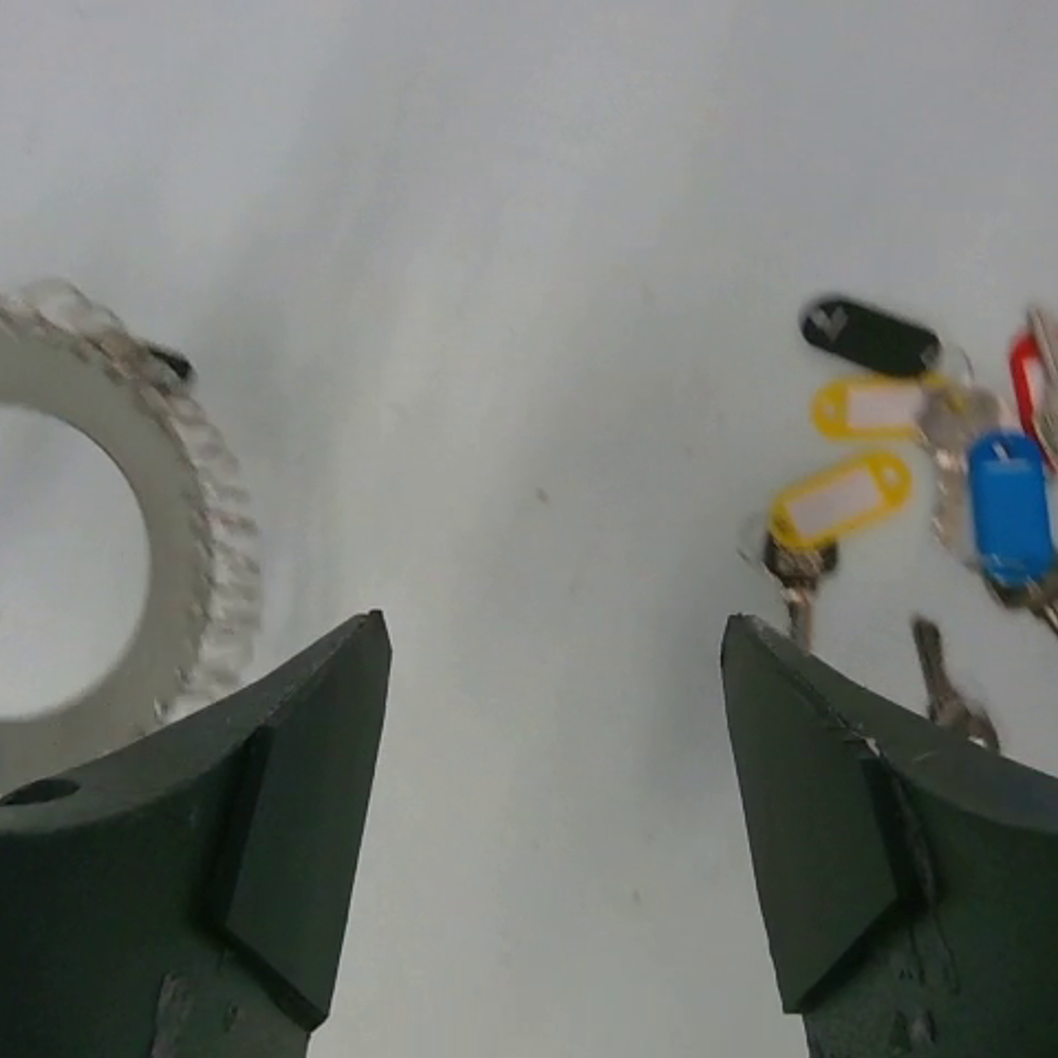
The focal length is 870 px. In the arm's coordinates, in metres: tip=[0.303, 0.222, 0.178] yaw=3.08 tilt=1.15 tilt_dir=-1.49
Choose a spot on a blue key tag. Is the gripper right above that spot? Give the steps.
Blue key tag: at (1008, 505)
Going straight down, the gripper lands at: (698, 685)
Gap right in the picture ~ 0.102 m
Gap up in the picture ~ 0.053 m
Picture right, in the arm's axes = (cos(yaw), sin(yaw)) = (cos(3.08), sin(3.08)) = (-0.998, 0.062)
Picture up, in the arm's axes = (-sin(yaw), cos(yaw)) = (-0.062, -0.998)
Move = gap right * picture right + gap up * picture up = 0.102 * (-0.998, 0.062) + 0.053 * (-0.062, -0.998) = (-0.105, -0.047) m
New position = tip + move = (0.303, 0.222) + (-0.105, -0.047) = (0.198, 0.175) m
Distance to move = sqrt((-0.105)**2 + (-0.047)**2) = 0.115 m
Lined up (within 0.02 m)? 0.115 >= 0.02, so no
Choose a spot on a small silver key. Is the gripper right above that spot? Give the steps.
Small silver key: at (1043, 596)
Going straight down, the gripper lands at: (698, 685)
Gap right in the picture ~ 0.110 m
Gap up in the picture ~ 0.025 m
Picture right, in the arm's axes = (cos(yaw), sin(yaw)) = (cos(3.08), sin(3.08)) = (-0.998, 0.062)
Picture up, in the arm's axes = (-sin(yaw), cos(yaw)) = (-0.062, -0.998)
Move = gap right * picture right + gap up * picture up = 0.110 * (-0.998, 0.062) + 0.025 * (-0.062, -0.998) = (-0.111, -0.018) m
New position = tip + move = (0.303, 0.222) + (-0.111, -0.018) = (0.192, 0.204) m
Distance to move = sqrt((-0.111)**2 + (-0.018)**2) = 0.112 m
Lined up (within 0.02 m)? 0.112 >= 0.02, so no
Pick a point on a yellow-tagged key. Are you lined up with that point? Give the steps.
Yellow-tagged key: at (862, 490)
Going straight down, the gripper lands at: (698, 685)
Gap right in the picture ~ 0.058 m
Gap up in the picture ~ 0.063 m
Picture right, in the arm's axes = (cos(yaw), sin(yaw)) = (cos(3.08), sin(3.08)) = (-0.998, 0.062)
Picture up, in the arm's axes = (-sin(yaw), cos(yaw)) = (-0.062, -0.998)
Move = gap right * picture right + gap up * picture up = 0.058 * (-0.998, 0.062) + 0.063 * (-0.062, -0.998) = (-0.062, -0.059) m
New position = tip + move = (0.303, 0.222) + (-0.062, -0.059) = (0.241, 0.163) m
Distance to move = sqrt((-0.062)**2 + (-0.059)**2) = 0.086 m
Lined up (within 0.02 m)? 0.086 >= 0.02, so no
